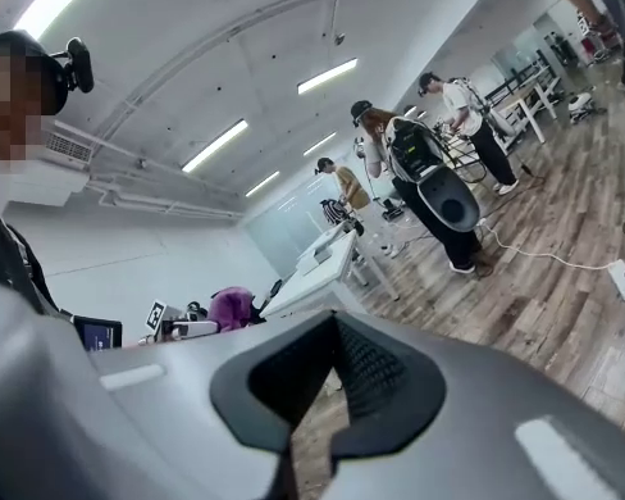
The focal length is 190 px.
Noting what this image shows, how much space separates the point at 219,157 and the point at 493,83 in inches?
262.40

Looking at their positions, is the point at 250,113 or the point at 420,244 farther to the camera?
the point at 250,113

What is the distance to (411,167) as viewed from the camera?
105.5 centimetres

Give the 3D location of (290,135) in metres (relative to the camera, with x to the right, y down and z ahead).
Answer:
(-0.746, -3.407, 5.170)

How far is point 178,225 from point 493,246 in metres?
5.04

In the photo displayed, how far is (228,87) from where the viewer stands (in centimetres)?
244.0

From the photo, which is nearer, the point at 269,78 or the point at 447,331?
the point at 447,331

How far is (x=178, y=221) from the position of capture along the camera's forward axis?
149.76 inches

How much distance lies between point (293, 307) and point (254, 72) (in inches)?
143.00

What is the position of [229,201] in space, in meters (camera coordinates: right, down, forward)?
(-2.612, -1.438, 5.753)

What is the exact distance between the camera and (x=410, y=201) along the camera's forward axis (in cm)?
125.9

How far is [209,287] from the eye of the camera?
11.714 feet

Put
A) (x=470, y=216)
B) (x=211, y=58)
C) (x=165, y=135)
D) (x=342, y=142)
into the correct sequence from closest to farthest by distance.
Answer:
(x=470, y=216), (x=211, y=58), (x=165, y=135), (x=342, y=142)

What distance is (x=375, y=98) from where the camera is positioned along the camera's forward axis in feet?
13.51

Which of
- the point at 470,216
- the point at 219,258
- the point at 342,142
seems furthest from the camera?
the point at 342,142

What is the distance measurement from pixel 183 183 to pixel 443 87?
5023 mm

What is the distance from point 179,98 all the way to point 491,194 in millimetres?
4464

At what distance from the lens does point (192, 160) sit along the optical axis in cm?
251.0

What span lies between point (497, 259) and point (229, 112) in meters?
4.44

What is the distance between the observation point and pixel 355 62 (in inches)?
90.66

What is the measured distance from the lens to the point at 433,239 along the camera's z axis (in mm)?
2024

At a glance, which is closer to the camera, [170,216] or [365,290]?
[365,290]

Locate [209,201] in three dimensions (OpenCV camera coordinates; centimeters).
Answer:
(-276.1, -119.5, 477.7)
